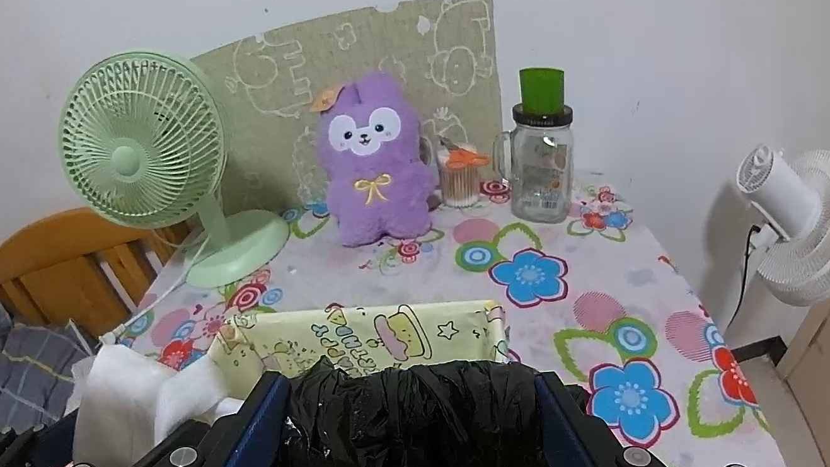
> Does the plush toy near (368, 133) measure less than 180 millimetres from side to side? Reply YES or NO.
YES
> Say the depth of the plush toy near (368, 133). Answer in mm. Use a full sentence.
The plush toy near (368, 133) lies at roughly 444 millimetres from the camera.
